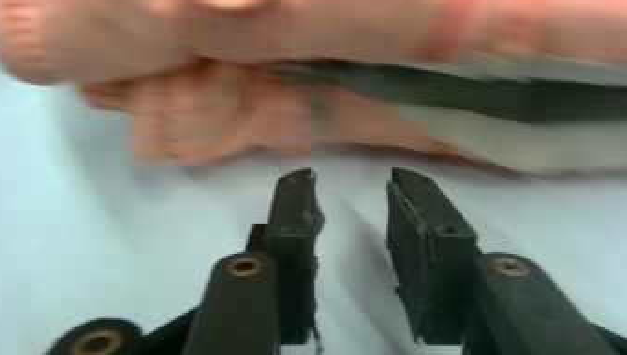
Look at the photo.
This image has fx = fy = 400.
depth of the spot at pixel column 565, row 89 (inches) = 4.7
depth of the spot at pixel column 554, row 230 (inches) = 4.8
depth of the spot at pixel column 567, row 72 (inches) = 4.3
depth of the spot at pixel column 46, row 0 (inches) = 3.9
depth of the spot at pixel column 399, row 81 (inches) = 4.9
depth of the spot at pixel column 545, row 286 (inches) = 2.5
